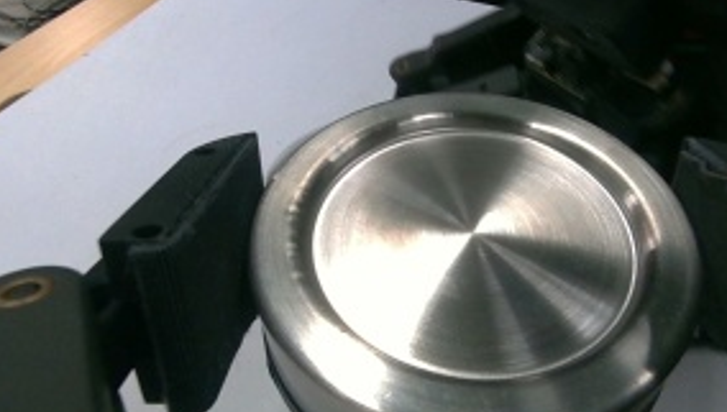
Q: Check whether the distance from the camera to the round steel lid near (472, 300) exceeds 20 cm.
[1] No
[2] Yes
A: [1] No
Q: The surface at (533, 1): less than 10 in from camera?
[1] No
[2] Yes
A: [2] Yes
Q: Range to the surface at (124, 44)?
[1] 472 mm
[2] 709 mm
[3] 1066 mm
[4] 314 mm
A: [1] 472 mm
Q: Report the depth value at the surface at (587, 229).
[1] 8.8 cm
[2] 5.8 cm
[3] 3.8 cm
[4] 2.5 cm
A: [1] 8.8 cm
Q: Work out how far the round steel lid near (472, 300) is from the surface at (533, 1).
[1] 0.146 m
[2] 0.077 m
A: [2] 0.077 m
